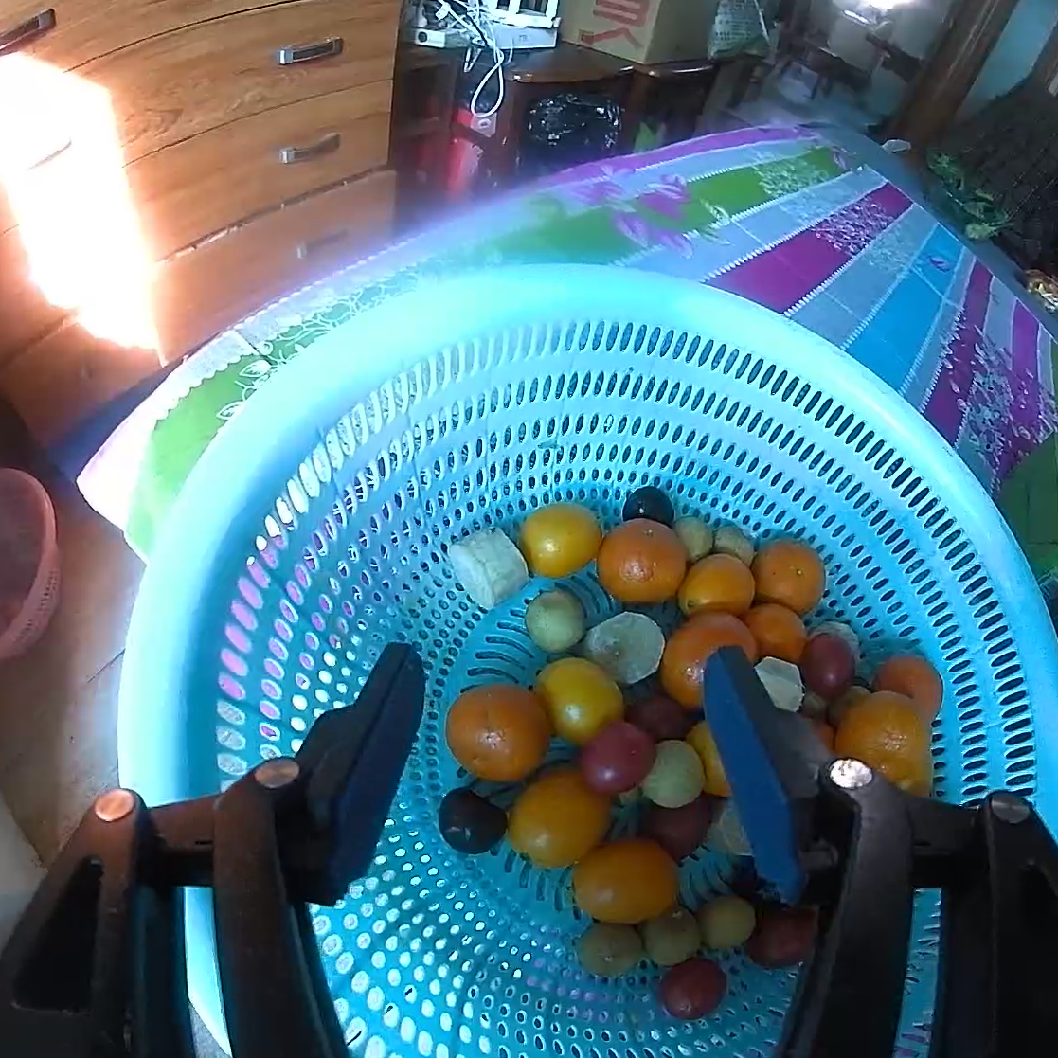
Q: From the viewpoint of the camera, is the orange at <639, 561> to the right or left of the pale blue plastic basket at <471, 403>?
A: right
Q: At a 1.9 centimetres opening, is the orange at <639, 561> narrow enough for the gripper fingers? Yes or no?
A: no
